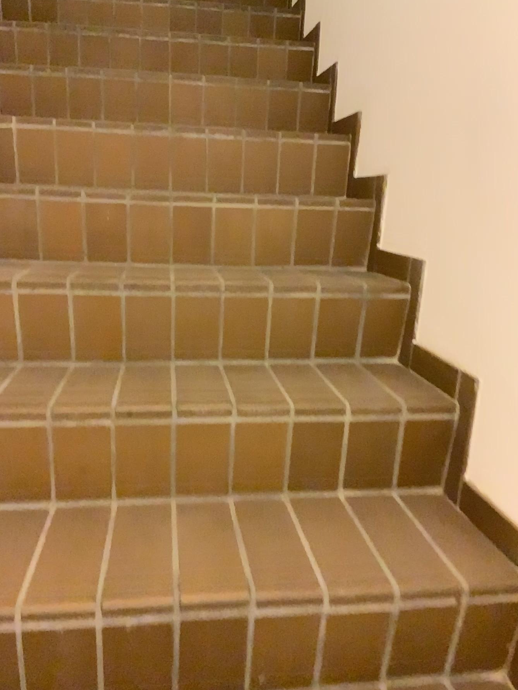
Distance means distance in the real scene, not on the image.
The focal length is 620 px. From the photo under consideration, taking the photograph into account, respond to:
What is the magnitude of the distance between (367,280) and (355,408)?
387 mm

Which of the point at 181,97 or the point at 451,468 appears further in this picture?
the point at 181,97

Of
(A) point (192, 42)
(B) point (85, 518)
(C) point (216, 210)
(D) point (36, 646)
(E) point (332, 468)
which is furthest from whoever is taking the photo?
(A) point (192, 42)

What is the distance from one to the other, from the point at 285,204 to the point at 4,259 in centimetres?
70

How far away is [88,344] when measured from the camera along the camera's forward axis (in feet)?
4.28

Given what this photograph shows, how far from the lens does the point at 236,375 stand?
131 centimetres

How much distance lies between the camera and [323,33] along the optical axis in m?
2.18

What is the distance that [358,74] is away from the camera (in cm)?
176

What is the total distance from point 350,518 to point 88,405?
0.51 meters

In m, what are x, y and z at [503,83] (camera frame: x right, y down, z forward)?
(0.41, -0.44, 1.03)

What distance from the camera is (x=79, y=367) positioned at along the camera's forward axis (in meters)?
1.31

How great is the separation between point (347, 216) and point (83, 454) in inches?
35.6

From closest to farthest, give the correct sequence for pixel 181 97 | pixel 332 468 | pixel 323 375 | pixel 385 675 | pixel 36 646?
pixel 36 646 < pixel 385 675 < pixel 332 468 < pixel 323 375 < pixel 181 97

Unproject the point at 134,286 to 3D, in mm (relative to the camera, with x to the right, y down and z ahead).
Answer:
(-262, -124, 1307)

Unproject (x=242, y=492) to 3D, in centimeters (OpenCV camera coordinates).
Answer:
(-3, 27, 112)

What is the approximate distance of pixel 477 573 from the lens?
99 centimetres

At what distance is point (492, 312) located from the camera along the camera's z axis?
3.48ft

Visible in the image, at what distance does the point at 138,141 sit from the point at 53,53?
1.85 ft

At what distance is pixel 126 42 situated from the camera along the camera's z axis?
7.30 ft

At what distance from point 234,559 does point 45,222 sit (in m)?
0.93

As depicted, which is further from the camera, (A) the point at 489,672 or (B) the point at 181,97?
(B) the point at 181,97

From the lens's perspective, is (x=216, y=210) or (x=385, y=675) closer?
(x=385, y=675)

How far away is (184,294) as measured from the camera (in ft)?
4.27
